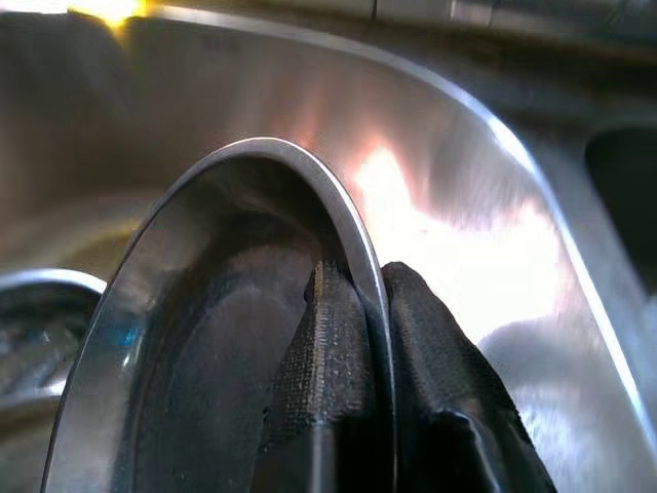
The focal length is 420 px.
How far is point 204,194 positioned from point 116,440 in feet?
0.39

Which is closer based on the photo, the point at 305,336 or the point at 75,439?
the point at 305,336

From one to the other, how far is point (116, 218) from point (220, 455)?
1.097ft

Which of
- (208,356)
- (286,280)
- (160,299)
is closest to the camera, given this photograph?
(286,280)

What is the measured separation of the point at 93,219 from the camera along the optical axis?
0.40 m

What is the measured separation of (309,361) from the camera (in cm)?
6.4

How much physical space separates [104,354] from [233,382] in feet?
0.29

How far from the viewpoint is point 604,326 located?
0.18 m

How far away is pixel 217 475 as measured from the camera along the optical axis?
14.3 centimetres

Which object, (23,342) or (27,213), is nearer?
(23,342)

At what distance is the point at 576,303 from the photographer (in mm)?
190

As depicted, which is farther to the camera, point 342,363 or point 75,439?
point 75,439

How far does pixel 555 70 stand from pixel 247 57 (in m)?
0.24

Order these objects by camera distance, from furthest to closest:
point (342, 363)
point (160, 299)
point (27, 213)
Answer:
point (27, 213)
point (160, 299)
point (342, 363)

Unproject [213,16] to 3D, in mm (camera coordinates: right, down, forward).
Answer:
(-92, -175, 326)

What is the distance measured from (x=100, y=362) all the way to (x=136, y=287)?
38 mm

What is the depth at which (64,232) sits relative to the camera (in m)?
0.39

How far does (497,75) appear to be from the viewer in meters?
0.31

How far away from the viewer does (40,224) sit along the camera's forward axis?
0.38 m

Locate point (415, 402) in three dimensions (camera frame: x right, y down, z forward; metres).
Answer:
(0.013, 0.024, 0.061)

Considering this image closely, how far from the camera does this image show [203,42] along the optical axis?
331 millimetres

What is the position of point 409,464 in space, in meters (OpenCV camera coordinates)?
(0.012, 0.034, 0.063)

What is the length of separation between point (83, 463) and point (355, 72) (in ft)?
0.97
